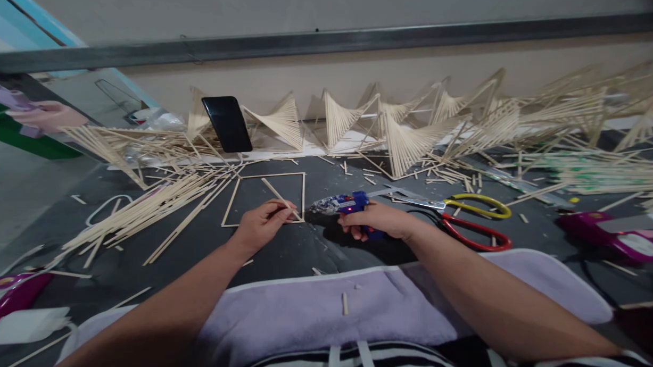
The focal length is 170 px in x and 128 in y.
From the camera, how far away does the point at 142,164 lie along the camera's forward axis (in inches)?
16.74

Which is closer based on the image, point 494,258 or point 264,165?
point 494,258

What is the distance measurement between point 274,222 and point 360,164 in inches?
11.62

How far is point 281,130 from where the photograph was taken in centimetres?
43.7

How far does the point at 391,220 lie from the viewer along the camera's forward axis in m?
0.242

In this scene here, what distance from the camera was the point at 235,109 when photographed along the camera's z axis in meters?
0.370

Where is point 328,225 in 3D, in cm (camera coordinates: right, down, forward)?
(0.3, 10.7, 32.7)

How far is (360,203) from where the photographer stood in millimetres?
268

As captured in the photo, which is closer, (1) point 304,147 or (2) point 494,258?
(2) point 494,258

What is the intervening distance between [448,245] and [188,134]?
629 millimetres

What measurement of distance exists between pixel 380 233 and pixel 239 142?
411mm

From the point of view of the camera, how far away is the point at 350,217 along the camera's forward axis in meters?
0.263

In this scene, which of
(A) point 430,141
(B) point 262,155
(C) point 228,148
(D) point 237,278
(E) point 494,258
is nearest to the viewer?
(D) point 237,278

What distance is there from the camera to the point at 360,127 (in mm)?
567

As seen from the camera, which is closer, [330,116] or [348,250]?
[348,250]

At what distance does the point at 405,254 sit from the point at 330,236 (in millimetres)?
136

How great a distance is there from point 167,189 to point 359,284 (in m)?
0.473

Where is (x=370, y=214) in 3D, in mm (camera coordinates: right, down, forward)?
(63, 59, 250)

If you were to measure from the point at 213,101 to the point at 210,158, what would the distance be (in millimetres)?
189

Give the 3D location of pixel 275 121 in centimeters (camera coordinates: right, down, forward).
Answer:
(-13.1, -21.2, 42.8)

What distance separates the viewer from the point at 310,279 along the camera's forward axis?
0.254 meters

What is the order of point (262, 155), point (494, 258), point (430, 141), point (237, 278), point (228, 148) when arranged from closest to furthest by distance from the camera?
1. point (237, 278)
2. point (494, 258)
3. point (430, 141)
4. point (228, 148)
5. point (262, 155)

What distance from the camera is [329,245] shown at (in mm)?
298
